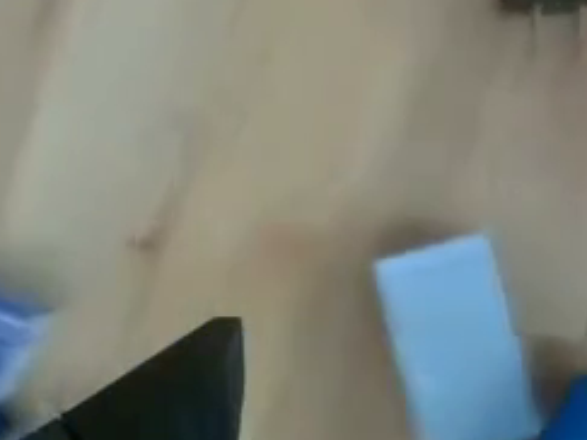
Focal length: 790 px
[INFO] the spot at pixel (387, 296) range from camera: 22 centimeters
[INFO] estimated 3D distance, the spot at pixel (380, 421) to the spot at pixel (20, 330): 11 centimeters
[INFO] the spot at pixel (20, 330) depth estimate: 22 centimeters
